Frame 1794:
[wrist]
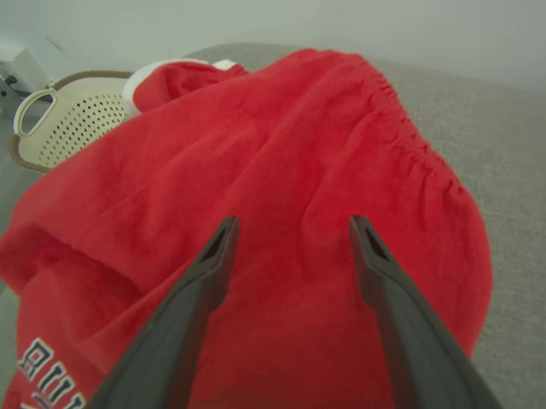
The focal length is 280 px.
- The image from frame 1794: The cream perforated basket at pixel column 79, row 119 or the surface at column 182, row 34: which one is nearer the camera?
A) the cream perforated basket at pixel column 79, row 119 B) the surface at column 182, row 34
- B
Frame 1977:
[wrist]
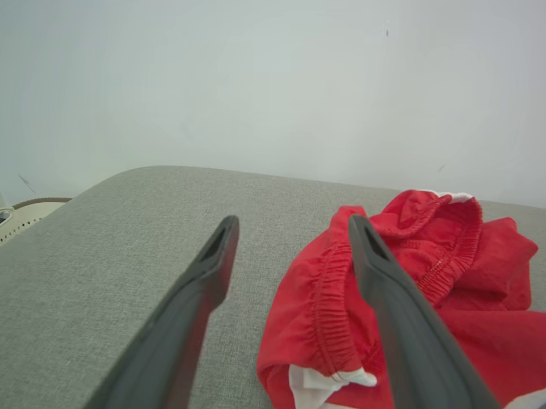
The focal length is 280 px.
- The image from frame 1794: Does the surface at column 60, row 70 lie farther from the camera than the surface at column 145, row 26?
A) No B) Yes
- B
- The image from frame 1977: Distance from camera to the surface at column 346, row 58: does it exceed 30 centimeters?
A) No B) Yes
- B
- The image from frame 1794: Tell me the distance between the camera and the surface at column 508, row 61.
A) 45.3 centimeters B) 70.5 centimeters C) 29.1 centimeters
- C
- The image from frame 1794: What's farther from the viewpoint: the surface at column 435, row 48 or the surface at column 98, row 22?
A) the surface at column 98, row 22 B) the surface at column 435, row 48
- A
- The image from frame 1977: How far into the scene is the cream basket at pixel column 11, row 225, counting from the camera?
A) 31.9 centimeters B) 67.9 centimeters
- B
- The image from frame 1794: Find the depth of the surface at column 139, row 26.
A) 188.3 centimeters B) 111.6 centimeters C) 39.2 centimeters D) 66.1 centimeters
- C
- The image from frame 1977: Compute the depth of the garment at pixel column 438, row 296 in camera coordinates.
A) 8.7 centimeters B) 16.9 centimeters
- B
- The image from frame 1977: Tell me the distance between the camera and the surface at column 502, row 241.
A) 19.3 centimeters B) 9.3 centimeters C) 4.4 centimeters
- A
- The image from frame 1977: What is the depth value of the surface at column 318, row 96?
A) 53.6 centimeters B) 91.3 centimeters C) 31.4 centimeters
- A
